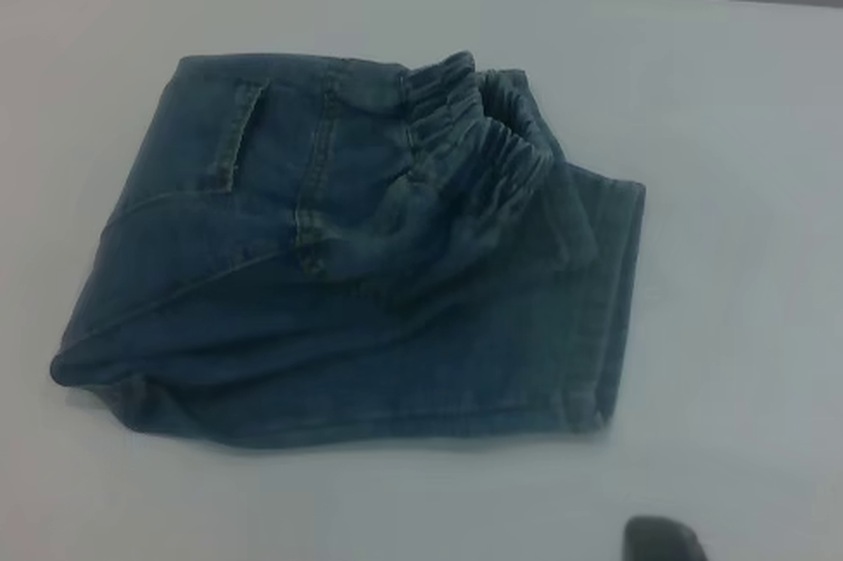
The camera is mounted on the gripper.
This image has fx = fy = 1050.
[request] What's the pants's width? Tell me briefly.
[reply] 286 millimeters
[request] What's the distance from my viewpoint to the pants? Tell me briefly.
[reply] The camera is 512 millimeters from the pants.
